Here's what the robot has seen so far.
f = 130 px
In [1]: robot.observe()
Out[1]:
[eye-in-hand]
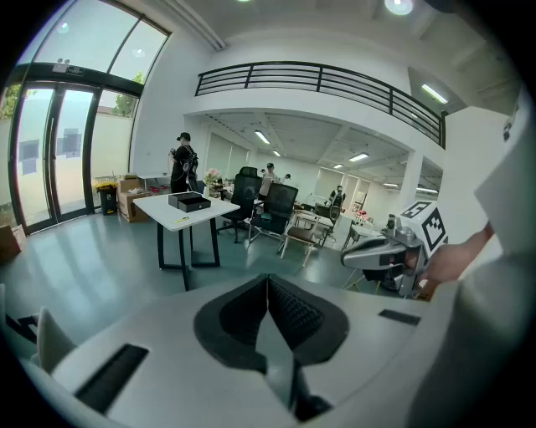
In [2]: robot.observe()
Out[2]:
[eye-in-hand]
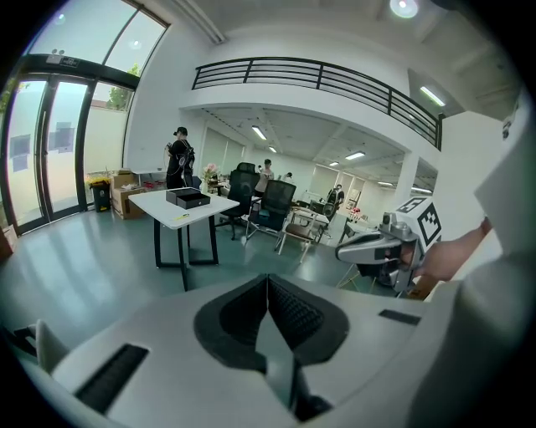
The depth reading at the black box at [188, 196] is 0.89 m.
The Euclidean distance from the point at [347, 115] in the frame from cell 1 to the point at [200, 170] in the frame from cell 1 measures 4.31 m.
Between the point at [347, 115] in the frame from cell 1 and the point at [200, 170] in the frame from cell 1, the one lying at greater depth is the point at [200, 170] in the frame from cell 1.
